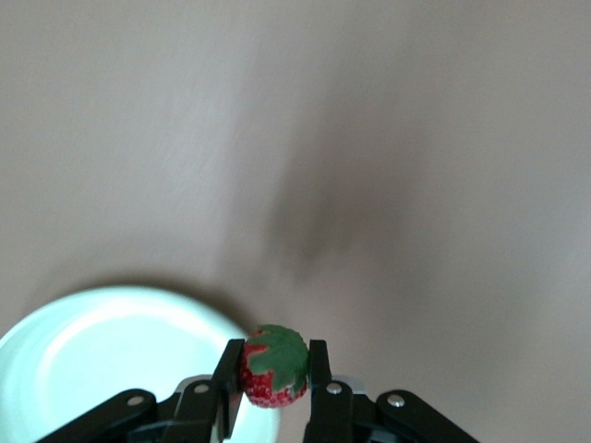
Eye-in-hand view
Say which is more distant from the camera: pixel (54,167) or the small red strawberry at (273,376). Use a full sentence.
From the camera's viewpoint, the farther of pixel (54,167) and the small red strawberry at (273,376) is pixel (54,167).
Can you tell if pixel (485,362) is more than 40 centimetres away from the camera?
No.
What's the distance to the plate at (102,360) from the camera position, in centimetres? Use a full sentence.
From the viewpoint of this photo, the plate at (102,360) is 25.1 centimetres away.
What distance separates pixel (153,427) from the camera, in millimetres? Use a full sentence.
Relative to the camera, pixel (153,427) sits at a depth of 105 millimetres.
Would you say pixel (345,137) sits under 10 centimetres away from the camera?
No.
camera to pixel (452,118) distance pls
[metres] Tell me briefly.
Along the camera's viewing axis, pixel (452,118) is 0.237 metres out.
